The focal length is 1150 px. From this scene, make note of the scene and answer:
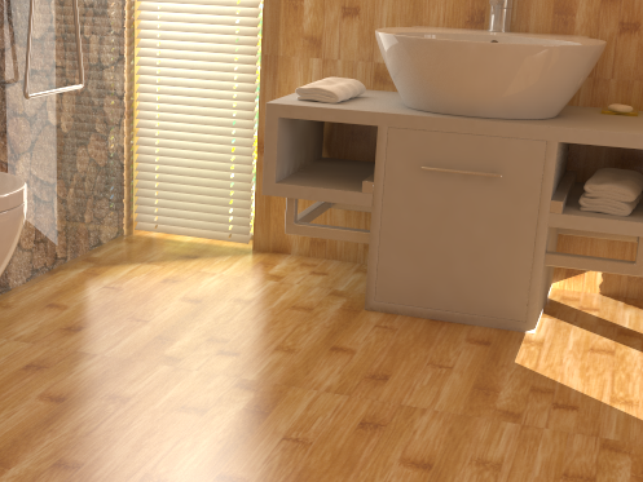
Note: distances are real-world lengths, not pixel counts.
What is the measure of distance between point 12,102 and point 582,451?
1.78 meters

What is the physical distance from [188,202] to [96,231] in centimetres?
35

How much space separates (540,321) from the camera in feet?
10.9

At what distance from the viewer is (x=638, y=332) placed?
3.27 m

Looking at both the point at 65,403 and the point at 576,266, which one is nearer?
the point at 65,403

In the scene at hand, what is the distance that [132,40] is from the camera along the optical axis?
386cm

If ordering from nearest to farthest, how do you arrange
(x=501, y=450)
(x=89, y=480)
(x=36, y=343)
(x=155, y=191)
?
(x=89, y=480)
(x=501, y=450)
(x=36, y=343)
(x=155, y=191)

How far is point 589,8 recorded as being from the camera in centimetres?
346

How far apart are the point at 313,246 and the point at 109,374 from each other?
1285mm

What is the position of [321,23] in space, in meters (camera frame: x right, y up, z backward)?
(0.00, 0.69, -3.69)

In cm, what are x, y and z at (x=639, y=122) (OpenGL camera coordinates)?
(87, 32, -324)

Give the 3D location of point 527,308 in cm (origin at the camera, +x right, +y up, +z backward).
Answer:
(56, -19, -320)

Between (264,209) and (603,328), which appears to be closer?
(603,328)

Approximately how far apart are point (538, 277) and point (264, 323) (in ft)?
2.48

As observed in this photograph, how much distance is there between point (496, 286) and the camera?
321cm

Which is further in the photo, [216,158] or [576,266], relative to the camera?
[216,158]

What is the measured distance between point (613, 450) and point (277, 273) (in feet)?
4.77

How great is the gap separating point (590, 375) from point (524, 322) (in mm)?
338

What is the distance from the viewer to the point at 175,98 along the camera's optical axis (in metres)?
3.89

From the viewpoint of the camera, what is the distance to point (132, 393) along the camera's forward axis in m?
2.60

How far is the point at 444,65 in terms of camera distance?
3109 millimetres

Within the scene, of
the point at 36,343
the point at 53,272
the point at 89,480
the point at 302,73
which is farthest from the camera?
the point at 302,73

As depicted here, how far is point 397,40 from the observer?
317 cm
